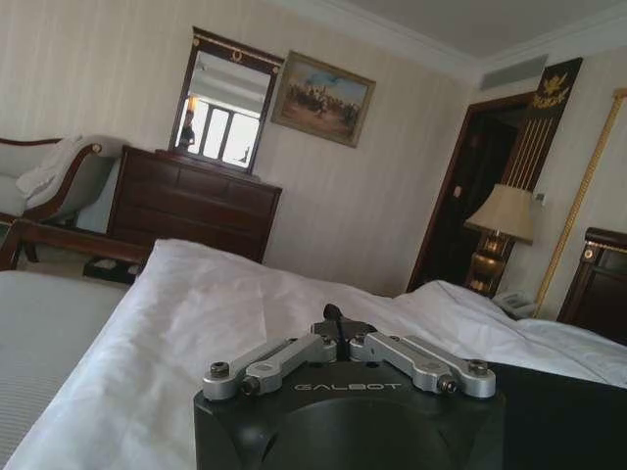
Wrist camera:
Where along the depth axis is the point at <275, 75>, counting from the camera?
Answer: 318cm
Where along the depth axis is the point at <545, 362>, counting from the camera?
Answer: 105cm
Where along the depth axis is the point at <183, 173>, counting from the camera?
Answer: 280cm
